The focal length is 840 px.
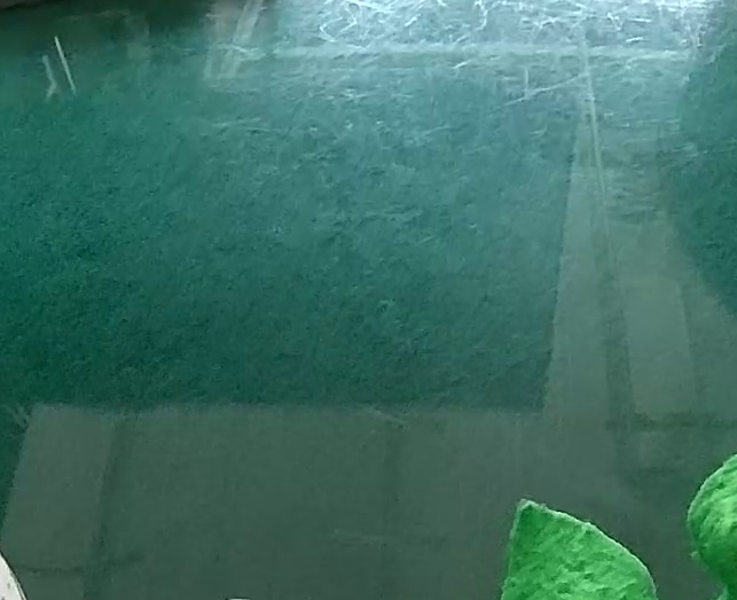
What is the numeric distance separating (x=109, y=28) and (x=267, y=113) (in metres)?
0.12

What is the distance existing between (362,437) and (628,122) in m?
0.16

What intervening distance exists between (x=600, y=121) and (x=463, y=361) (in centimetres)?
11.8

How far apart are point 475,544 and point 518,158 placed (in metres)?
0.14

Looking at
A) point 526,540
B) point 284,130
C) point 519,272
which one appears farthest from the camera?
point 284,130

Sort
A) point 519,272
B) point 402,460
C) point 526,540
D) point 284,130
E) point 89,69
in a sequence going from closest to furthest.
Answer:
1. point 526,540
2. point 402,460
3. point 519,272
4. point 284,130
5. point 89,69

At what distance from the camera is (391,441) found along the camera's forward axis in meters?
0.23

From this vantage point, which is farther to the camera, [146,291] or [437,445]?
[146,291]

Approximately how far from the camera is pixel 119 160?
316 mm

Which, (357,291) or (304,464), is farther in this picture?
(357,291)

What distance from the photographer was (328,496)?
22.4 centimetres

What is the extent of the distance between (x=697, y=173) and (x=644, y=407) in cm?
10.2

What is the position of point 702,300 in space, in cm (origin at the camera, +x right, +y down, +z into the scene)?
(10.2, -0.1, 25.1)

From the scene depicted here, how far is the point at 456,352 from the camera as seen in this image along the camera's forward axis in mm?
248

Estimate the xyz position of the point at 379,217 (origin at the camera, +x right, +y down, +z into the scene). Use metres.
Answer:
(0.003, -0.027, 0.283)

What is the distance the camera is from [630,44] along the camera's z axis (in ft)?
1.10

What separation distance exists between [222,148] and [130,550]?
154 millimetres

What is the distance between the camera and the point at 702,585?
0.20m

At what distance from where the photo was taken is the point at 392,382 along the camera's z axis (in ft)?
0.80

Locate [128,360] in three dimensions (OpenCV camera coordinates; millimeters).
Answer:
(-75, 17, 258)

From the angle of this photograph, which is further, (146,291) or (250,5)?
(250,5)

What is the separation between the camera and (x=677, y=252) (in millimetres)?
264

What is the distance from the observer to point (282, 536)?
0.22m
